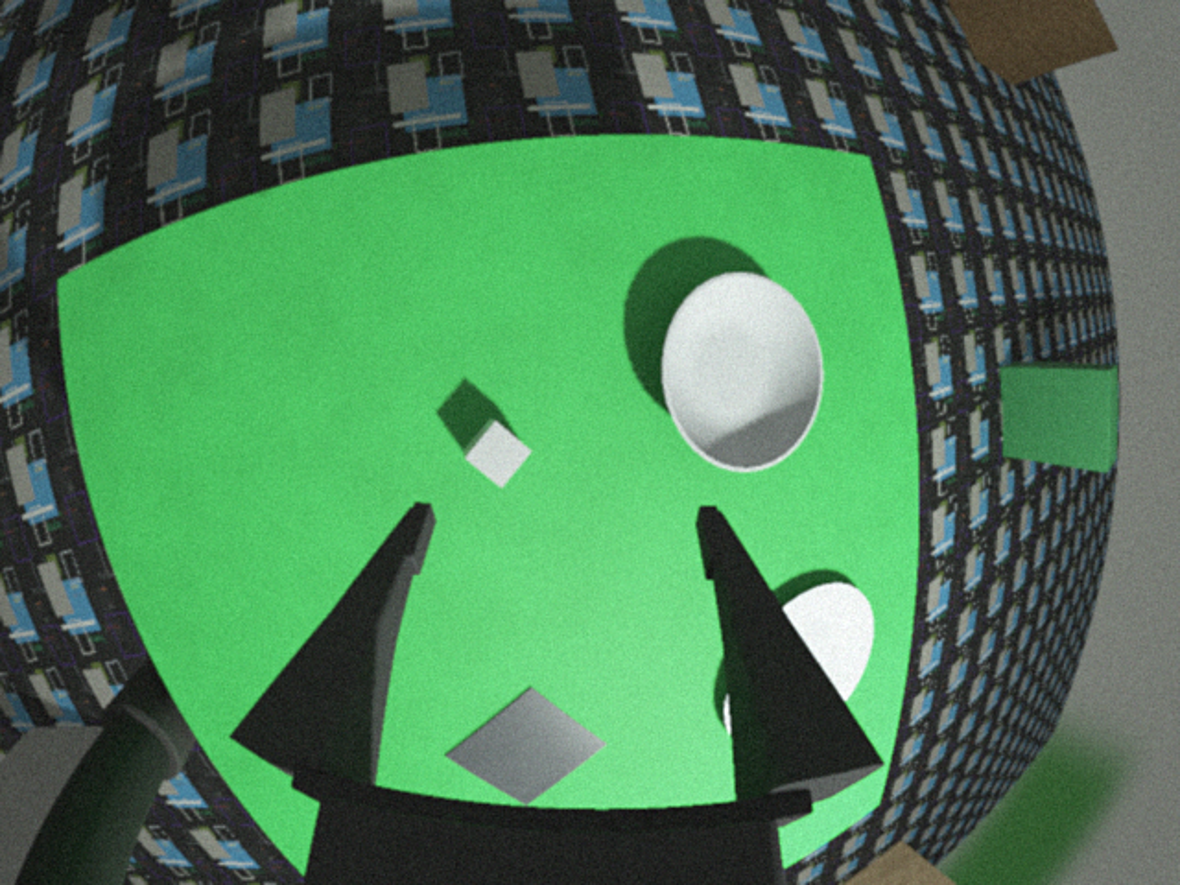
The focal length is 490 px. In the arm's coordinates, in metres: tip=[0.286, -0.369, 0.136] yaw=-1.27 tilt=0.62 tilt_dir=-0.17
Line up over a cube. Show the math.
Cube: at (496, 452)
Going straight down, the gripper lands at: (499, 451)
Gap right in the picture ≈ -0.002 m
Gap up in the picture ≈ 0.000 m
Picture right, in the arm's axes = (cos(yaw), sin(yaw)) = (cos(-1.27), sin(-1.27)) = (0.296, -0.955)
Picture up, in the arm's axes = (-sin(yaw), cos(yaw)) = (0.955, 0.296)
Move = gap right · picture right + gap up · picture up = -0.002 · (0.296, -0.955) + 0.000 · (0.955, 0.296) = (-0.001, 0.002) m
Target = tip + move = (0.286, -0.369) + (-0.001, 0.002) = (0.285, -0.367) m
Length of the move = √((-0.001)² + 0.002²) = 0.002 m
Lined up before the move (within 0.02 m)? 0.002 < 0.02, so yes
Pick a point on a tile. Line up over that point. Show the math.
Tile: at (526, 747)
Going straight down, the gripper lands at: (499, 451)
Gap right in the picture ≈ 0.013 m
Gap up in the picture ≈ -0.264 m
Picture right, in the arm's axes = (cos(yaw), sin(yaw)) = (cos(-1.27), sin(-1.27)) = (0.296, -0.955)
Picture up, in the arm's axes = (-sin(yaw), cos(yaw)) = (0.955, 0.296)
Move = gap right · picture right + gap up · picture up = 0.013 · (0.296, -0.955) + (-0.264) · (0.955, 0.296) = (-0.248, -0.091) m
Target = tip + move = (0.286, -0.369) + (-0.248, -0.091) = (0.038, -0.460) m
Length of the move = √((-0.248)² + (-0.091)²) = 0.264 m
Lined up before the move (within 0.02 m)? 0.264 ≥ 0.02, so no
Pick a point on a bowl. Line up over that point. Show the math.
Bowl: at (742, 371)
Going straight down, the gripper lands at: (499, 451)
Gap right in the picture ≈ 0.199 m
Gap up in the picture ≈ 0.057 m
Picture right, in the arm's axes = (cos(yaw), sin(yaw)) = (cos(-1.27), sin(-1.27)) = (0.296, -0.955)
Picture up, in the arm's axes = (-sin(yaw), cos(yaw)) = (0.955, 0.296)
Move = gap right · picture right + gap up · picture up = 0.199 · (0.296, -0.955) + 0.057 · (0.955, 0.296) = (0.113, -0.173) m
Target = tip + move = (0.286, -0.369) + (0.113, -0.173) = (0.399, -0.542) m
Length of the move = √(0.113² + (-0.173)²) = 0.207 m
Lined up before the move (within 0.02 m)? 0.207 ≥ 0.02, so no
